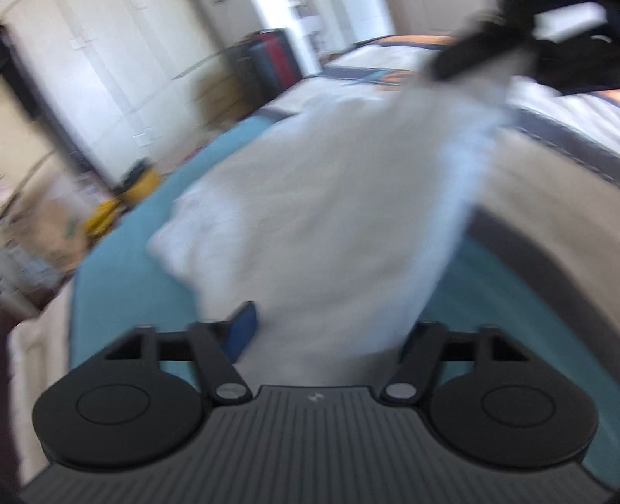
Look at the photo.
Depth reading at pixel 130,140 in m? Answer in a sentence. Pixel 130,140 is at a depth of 1.38 meters.
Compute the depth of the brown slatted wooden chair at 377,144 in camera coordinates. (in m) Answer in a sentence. I can't answer that: there isn't a brown slatted wooden chair in the photo.
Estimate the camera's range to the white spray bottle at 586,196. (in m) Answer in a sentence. I don't see a white spray bottle.
i need the depth for the bedcover at 116,279
(in m) Answer in a sentence. The distance from the camera to the bedcover at 116,279 is 0.39 meters.
